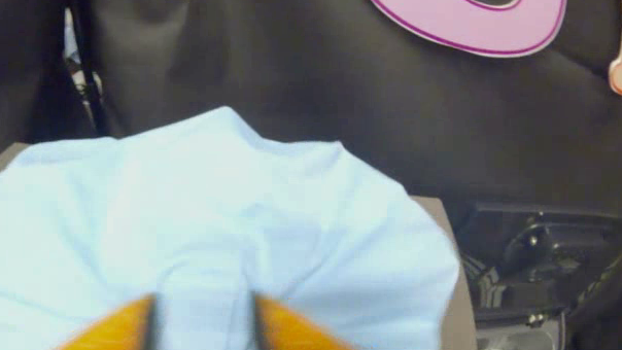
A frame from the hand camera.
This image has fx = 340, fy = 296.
- Depth reading at the spot at pixel (124, 88), in cm?
- The spot at pixel (124, 88) sits 34 cm from the camera.
- Tell me: the spot at pixel (58, 107) or the spot at pixel (3, 139), which is nearer the camera?
- Comparing the spot at pixel (58, 107) with the spot at pixel (3, 139), the nearer to the camera is the spot at pixel (3, 139).
- How far is the spot at pixel (63, 35) from me, looking through this camera, in cm?
- Looking through the camera, the spot at pixel (63, 35) is about 25 cm away.
- Where along the depth axis is the spot at pixel (390, 155), counting from the camera, in cm?
- The distance from the camera to the spot at pixel (390, 155) is 44 cm.
